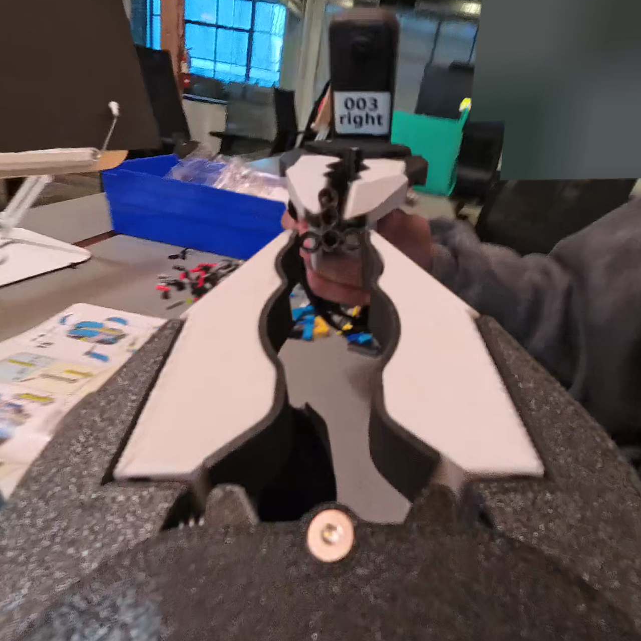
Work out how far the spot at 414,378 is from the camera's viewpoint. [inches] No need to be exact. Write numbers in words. Three inches.
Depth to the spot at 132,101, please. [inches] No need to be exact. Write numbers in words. Twenty inches.
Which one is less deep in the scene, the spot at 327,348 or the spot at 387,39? The spot at 387,39.
